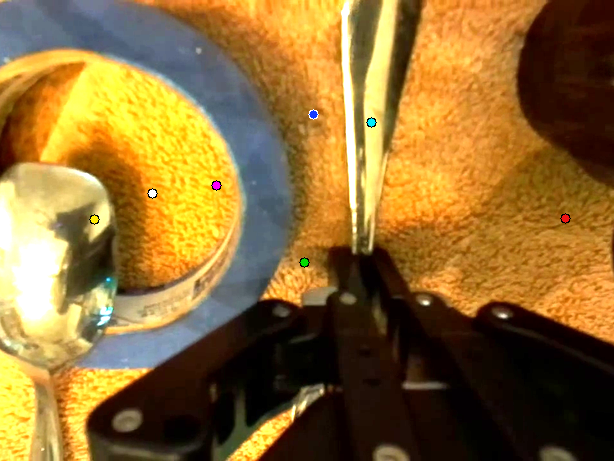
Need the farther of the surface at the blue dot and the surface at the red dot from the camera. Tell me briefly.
The surface at the red dot.
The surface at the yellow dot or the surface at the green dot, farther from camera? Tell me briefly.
The surface at the green dot, by depth.
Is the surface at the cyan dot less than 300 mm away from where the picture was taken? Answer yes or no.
Yes.
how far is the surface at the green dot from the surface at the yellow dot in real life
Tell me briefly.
73 mm
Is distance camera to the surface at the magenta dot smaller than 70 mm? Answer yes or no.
No.
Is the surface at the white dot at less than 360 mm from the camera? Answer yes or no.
Yes.
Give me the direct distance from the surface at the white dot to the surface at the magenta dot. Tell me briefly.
They're about 21 mm apart.
